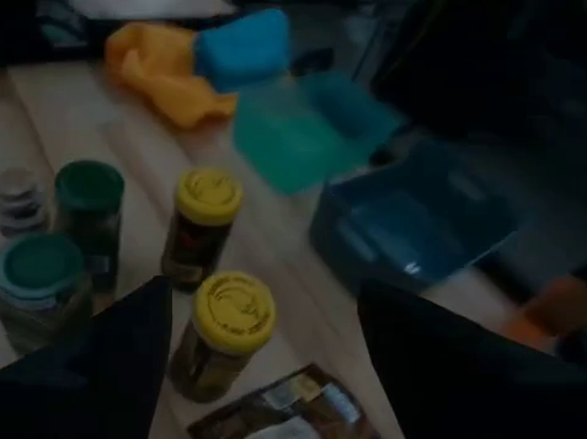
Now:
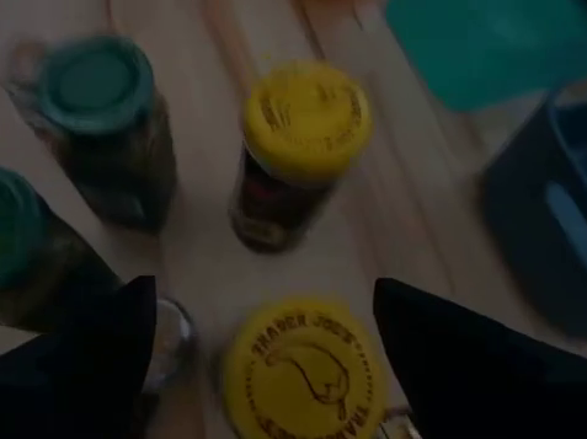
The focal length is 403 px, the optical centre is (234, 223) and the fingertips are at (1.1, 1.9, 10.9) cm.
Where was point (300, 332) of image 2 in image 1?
[228, 284]
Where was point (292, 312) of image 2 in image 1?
[223, 277]
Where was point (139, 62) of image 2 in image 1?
[110, 171]
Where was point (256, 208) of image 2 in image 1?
[186, 254]
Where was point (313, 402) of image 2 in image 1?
[241, 314]
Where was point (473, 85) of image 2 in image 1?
[291, 178]
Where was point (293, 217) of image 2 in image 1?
[209, 253]
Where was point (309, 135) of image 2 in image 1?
[214, 200]
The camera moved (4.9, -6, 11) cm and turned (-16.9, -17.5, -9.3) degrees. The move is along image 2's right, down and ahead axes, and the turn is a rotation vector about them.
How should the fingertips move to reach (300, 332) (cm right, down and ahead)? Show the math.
Same point in image 1: (228, 284)
Lens distortion: small
With the camera's turn undone = (228, 284) rotated by (16.9, 17.5, 9.3) degrees = (354, 172)
Disparity in y = 172 - 332 = -160 px
Pixels from centre = 172 - 223 = -51 px
Depth = (focal length * move down - pixels from centre * move ahead) / disparity = (403 * (-6) - (-51) * 11) / (-160) = (-2418 - (-561)) / (-160) = -1857 / (-160) = 11.6 cm
Right of the camera = (x - centre x) * depth / focal length = (300 - 234) * 11.6 / 403 = 1.9 cm
Down from the camera = (y - centre y) * depth / focal length = (332 - 223) * 11.6 / 403 = 3.1 cm
Offset = (right, down, depth) - fingertips = (1.9, 3.1, 11.6) - (1.1, 1.9, 10.9) = (0.8, 1.2, 0.7) cm
Between the fingers? maybe
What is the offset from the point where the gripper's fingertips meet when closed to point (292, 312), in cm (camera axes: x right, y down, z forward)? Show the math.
Same point in image 1: (223, 277)
Lens distortion: small
With the camera's turn undone = (223, 277) rotated by (16.9, 17.5, 9.3) degrees = (351, 164)
Disparity in y = 164 - 312 = -148 px
Pixels from centre = 164 - 223 = -59 px
Depth = (focal length * move down - pixels from centre * move ahead) / disparity = (403 * (-6) - (-59) * 11) / (-148) = (-2418 - (-649)) / (-148) = -1769 / (-148) = 12.0 cm
Right of the camera = (x - centre x) * depth / focal length = (292 - 234) * 12.0 / 403 = 1.7 cm
Down from the camera = (y - centre y) * depth / focal length = (312 - 223) * 12.0 / 403 = 2.7 cm
Offset = (right, down, depth) - fingertips = (1.7, 2.7, 12.0) - (1.1, 1.9, 10.9) = (0.6, 0.8, 1.1) cm
Between the fingers? maybe
